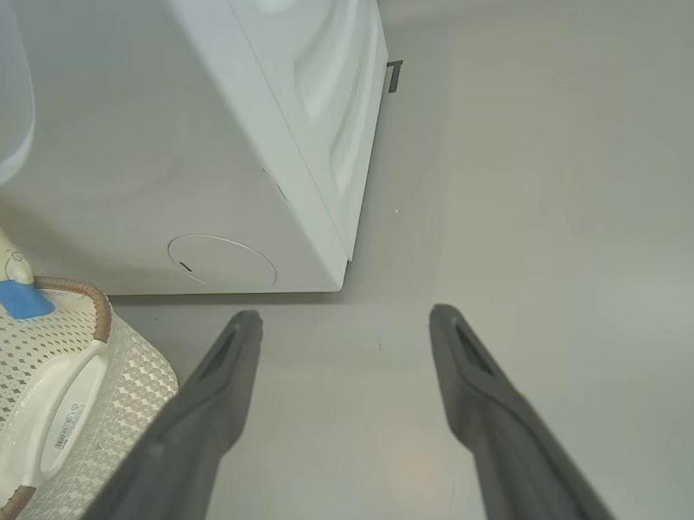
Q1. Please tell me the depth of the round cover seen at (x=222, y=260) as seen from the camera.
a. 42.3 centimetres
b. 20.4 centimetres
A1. a.

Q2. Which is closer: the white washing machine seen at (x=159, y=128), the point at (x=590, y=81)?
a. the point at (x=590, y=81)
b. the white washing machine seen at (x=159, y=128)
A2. b.

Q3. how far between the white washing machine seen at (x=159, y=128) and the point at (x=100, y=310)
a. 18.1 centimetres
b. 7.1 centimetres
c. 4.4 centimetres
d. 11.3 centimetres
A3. a.

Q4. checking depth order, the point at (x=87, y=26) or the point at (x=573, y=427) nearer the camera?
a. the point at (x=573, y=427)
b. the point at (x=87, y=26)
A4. b.

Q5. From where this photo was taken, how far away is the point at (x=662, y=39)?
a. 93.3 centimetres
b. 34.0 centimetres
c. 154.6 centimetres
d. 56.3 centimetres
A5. d.

